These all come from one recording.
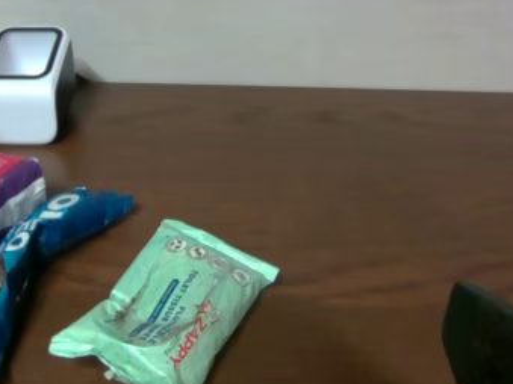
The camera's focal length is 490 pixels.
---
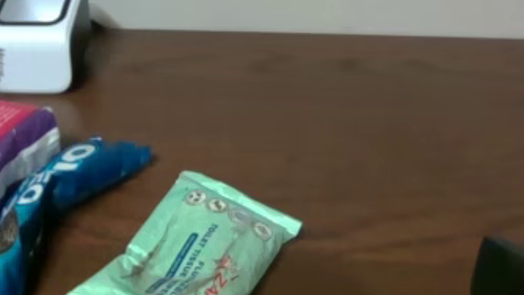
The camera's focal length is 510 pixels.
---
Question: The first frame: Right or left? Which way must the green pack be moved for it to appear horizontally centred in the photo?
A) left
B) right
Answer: B)

